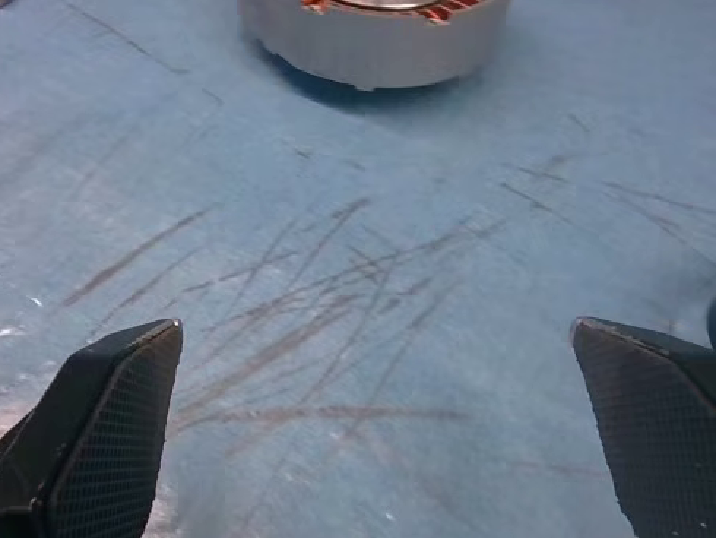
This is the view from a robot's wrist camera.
The z-distance from the camera to the spot at pixel (230, 347) is 13.9 centimeters.
The image puts the spot at pixel (526, 59) at a depth of 22.3 centimeters.
The spot at pixel (563, 104) sits deeper in the scene than the spot at pixel (119, 205), by 5.1 centimeters.
Between the spot at pixel (564, 315) and the spot at pixel (148, 13), the one closer to the camera is the spot at pixel (564, 315).
From where the picture was taken, the spot at pixel (612, 348) is about 9.1 centimeters away.
From the spot at pixel (148, 13) to the spot at pixel (612, 348) it is 20.0 centimeters.
